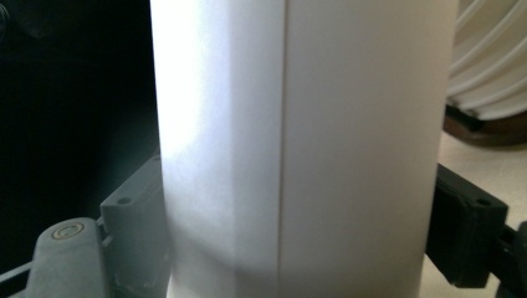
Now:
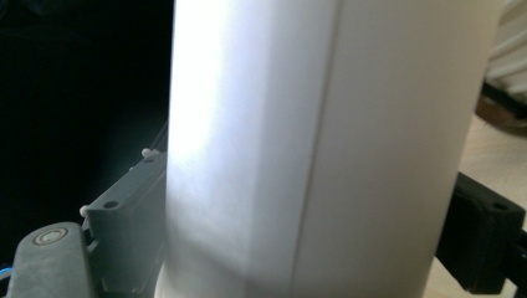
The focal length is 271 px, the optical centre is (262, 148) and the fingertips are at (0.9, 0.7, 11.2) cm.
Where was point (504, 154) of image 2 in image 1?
[464, 163]
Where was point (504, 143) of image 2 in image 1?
[464, 152]
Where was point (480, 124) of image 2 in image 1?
[445, 135]
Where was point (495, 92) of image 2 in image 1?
[449, 109]
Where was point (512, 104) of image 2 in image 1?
[465, 119]
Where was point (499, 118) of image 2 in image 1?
[457, 131]
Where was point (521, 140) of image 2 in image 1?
[477, 150]
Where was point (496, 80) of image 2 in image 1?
[449, 98]
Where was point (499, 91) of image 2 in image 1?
[452, 108]
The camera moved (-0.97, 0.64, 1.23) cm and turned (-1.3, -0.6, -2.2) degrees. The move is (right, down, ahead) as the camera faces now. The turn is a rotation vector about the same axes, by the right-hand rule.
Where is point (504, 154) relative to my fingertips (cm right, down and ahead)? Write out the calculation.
Match in image 1: (464, 163)
Lens distortion: small
With the camera's turn undone = (464, 163) rotated by (1.3, 0.6, 2.2) degrees = (468, 165)
Shift in x = 468 − 504 = -36 px
Pixels from centre = 468 − 262 = 206 px
Depth = (focal length × move right − pixels from centre × move ahead) ÷ shift = (271 × (-0.97) − 206 × 1.23) ÷ (-36) = (-262.87 − 253.38) ÷ (-36) = -516.25 ÷ (-36) = 14.3 cm
Right of the camera = (x − centre x) × depth ÷ focal length = (504 − 262) × 14.3 ÷ 271 = 12.8 cm
Down from the camera = (y − centre y) × depth ÷ focal length = (154 − 148) × 14.3 ÷ 271 = 0.3 cm
From the fingertips = (right, down, depth) − fingertips = (12.8, 0.3, 14.3) − (0.9, 0.7, 11.2) = (11.9, -0.4, 3.1) cm
If I closed now, would that point be between the fingertips? no
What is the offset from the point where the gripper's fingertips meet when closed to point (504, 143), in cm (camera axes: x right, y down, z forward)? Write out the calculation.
Match in image 1: (464, 152)
Lens distortion: small
With the camera's turn undone = (464, 152) rotated by (1.3, 0.6, 2.2) degrees = (468, 154)
Shift in x = 468 − 504 = -36 px
Pixels from centre = 468 − 262 = 206 px
Depth = (focal length × move right − pixels from centre × move ahead) ÷ shift = (271 × (-0.97) − 206 × 1.23) ÷ (-36) = (-262.87 − 253.38) ÷ (-36) = -516.25 ÷ (-36) = 14.3 cm
Right of the camera = (x − centre x) × depth ÷ focal length = (504 − 262) × 14.3 ÷ 271 = 12.8 cm
Down from the camera = (y − centre y) × depth ÷ focal length = (143 − 148) × 14.3 ÷ 271 = -0.3 cm
From the fingertips = (right, down, depth) − fingertips = (12.8, -0.3, 14.3) − (0.9, 0.7, 11.2) = (11.9, -1.0, 3.1) cm
If I closed now, would that point be between the fingertips? no
